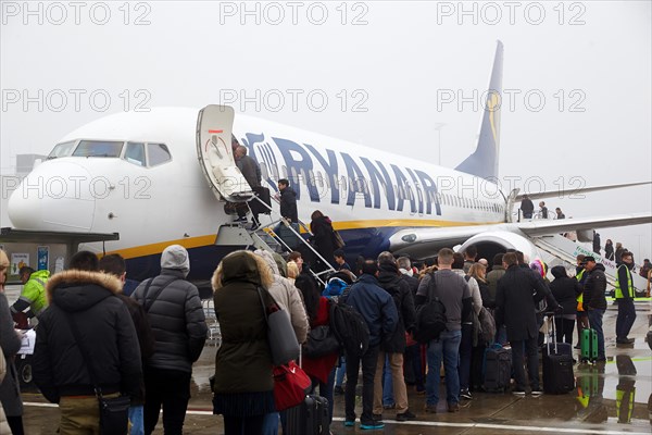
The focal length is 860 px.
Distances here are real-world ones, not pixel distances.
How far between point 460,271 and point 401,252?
27.7 ft

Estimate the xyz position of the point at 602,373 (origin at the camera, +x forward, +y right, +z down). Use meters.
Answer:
(11.27, 3.63, 2.05)

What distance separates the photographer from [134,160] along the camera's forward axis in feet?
37.8

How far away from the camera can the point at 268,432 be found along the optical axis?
5.67 m

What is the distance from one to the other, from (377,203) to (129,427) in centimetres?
1166

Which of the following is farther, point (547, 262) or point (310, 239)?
point (547, 262)

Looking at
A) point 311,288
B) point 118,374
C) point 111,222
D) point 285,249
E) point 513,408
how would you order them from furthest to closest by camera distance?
point 285,249 > point 111,222 > point 513,408 > point 311,288 > point 118,374

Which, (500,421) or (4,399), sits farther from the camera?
(500,421)

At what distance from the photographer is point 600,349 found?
12.6 m

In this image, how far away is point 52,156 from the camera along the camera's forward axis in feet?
38.4

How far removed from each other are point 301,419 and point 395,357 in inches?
83.0

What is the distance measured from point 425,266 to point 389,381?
317 centimetres

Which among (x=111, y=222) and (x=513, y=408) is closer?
(x=513, y=408)

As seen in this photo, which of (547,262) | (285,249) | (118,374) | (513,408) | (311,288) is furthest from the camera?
(547,262)

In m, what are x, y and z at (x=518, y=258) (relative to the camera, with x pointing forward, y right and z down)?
(10.80, 2.43, 0.51)

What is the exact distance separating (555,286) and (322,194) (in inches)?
181

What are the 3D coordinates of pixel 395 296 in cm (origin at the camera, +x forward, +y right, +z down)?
(843, 68, 77)

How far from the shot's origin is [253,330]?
5539 millimetres

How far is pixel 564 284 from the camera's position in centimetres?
1202

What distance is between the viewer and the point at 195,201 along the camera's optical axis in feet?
38.6

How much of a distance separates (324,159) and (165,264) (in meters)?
9.54

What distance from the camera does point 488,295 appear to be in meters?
10.6

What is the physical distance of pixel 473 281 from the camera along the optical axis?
9688 millimetres
